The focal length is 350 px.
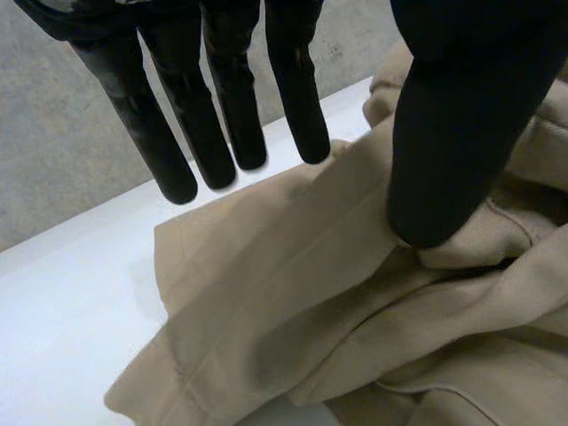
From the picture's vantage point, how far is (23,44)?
510mm

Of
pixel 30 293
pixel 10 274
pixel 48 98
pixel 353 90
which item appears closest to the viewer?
pixel 30 293

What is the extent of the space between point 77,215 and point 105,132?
153 millimetres

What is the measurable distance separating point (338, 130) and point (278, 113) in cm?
26.6

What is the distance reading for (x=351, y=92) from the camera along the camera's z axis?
651mm

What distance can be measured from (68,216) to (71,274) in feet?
1.006

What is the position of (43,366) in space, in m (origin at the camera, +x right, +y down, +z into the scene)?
(-0.163, 0.102, 0.233)

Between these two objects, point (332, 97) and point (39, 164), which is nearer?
point (39, 164)

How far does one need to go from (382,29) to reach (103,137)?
1.908 ft

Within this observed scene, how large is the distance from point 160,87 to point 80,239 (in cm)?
28.9

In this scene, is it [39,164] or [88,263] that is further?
[39,164]

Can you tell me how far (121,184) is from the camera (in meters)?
0.619

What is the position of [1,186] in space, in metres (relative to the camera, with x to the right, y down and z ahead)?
(-0.454, -0.047, 0.553)

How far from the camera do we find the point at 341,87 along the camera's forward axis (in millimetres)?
719

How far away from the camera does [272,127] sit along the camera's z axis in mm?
640

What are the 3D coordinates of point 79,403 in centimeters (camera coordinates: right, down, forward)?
(-11.5, 10.5, 19.3)

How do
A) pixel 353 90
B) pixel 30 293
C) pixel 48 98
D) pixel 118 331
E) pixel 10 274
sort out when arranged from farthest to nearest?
1. pixel 353 90
2. pixel 48 98
3. pixel 10 274
4. pixel 30 293
5. pixel 118 331

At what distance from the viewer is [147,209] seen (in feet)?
1.480

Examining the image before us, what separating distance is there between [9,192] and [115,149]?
0.580 ft

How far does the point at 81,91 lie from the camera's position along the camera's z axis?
0.554 meters

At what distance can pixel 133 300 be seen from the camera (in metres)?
0.265

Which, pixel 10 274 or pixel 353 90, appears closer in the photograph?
pixel 10 274

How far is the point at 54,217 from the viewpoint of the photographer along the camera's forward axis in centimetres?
59.5
